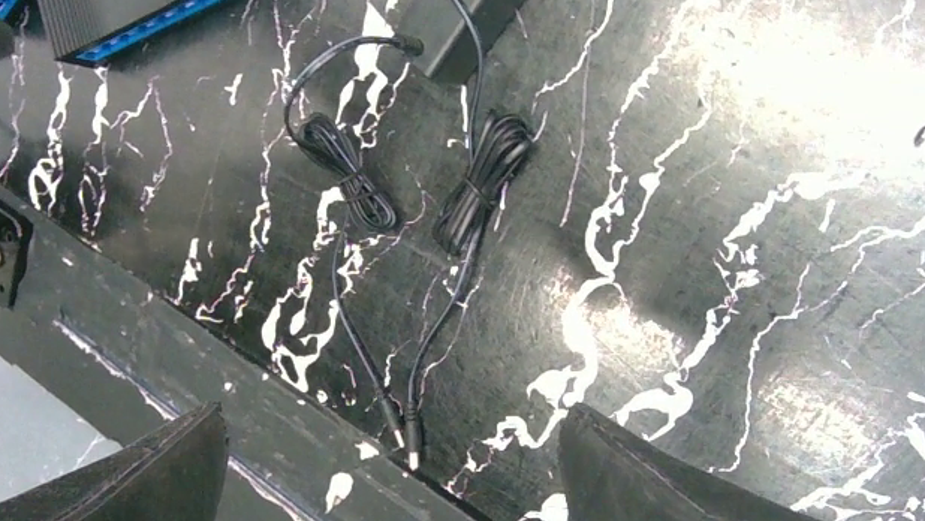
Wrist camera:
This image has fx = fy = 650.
For the fingertips to be even with the black adapter block near column 443, row 32, the arm must advance 16.6 centimeters.
Aligning the TCP with the black adapter block near column 443, row 32 requires a shift to the right.
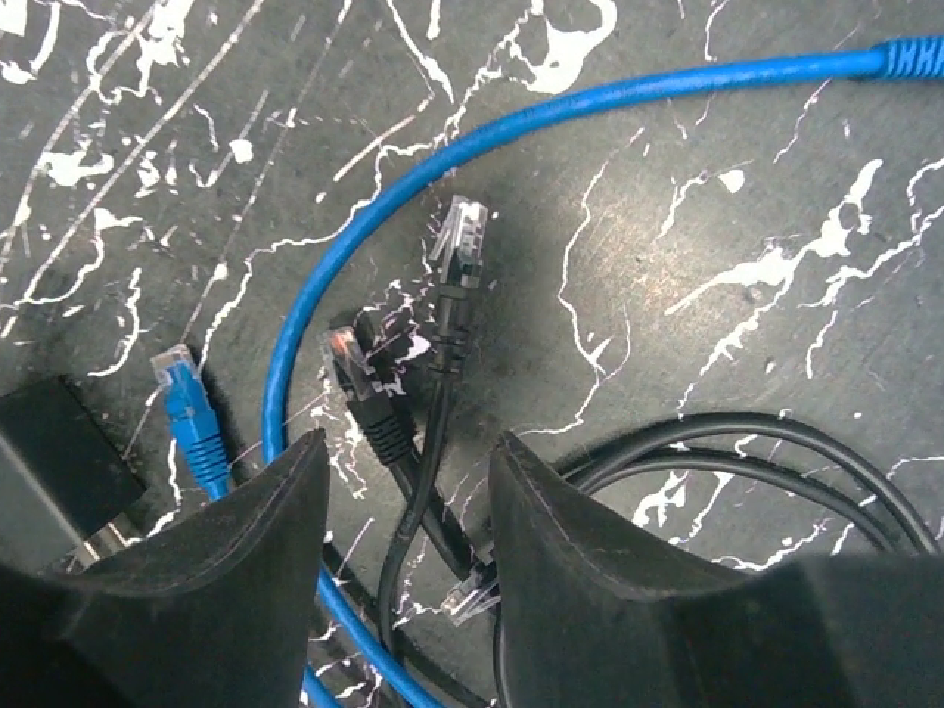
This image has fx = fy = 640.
For the fingertips to be even with the black adapter, the arm must advance 0.9 centimeters.
Aligning the TCP with the black adapter requires a shift to the left.
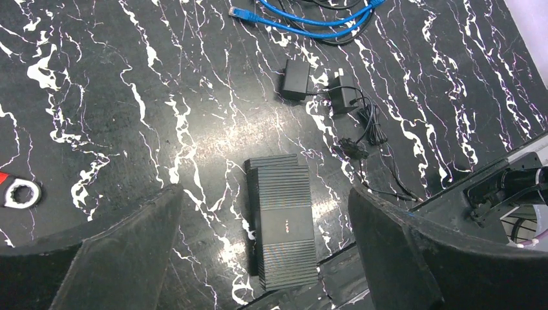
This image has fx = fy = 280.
For the fingertips to be even with the black adapter block near column 293, row 90, the arm must advance 23.6 centimeters.
Aligning the TCP with the black adapter block near column 293, row 90 requires a shift to the right.
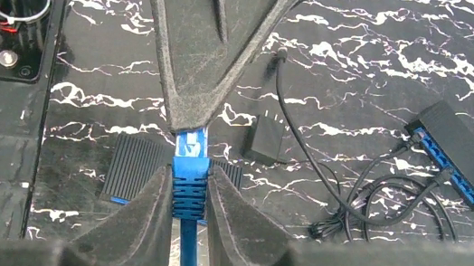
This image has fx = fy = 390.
For the fingertips to be even with the plug near column 266, row 130, the arm must advance 20.7 centimeters.
Aligning the TCP with the plug near column 266, row 130 requires a shift to the right.
